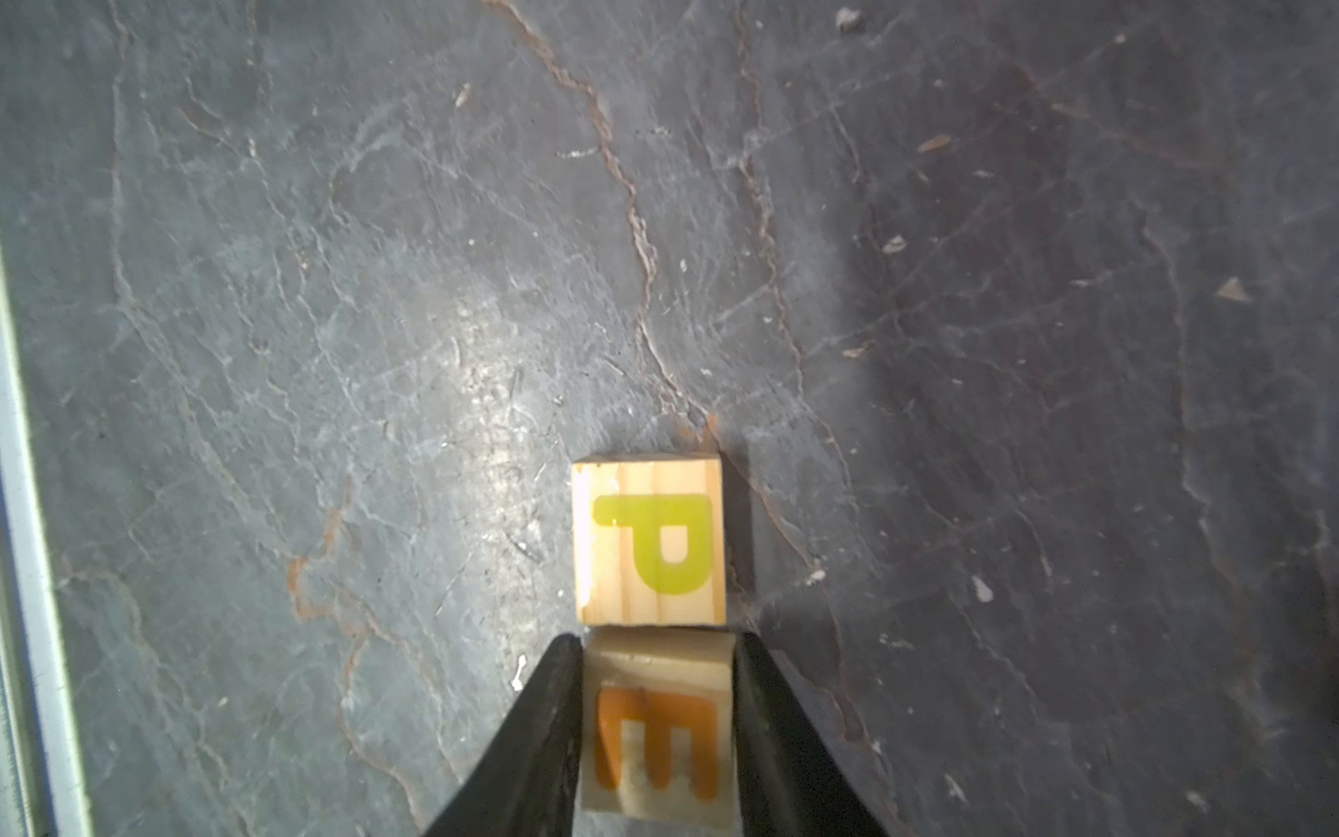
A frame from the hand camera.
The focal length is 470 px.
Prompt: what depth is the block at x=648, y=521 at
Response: 9.1cm

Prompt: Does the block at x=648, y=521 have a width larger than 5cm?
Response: no

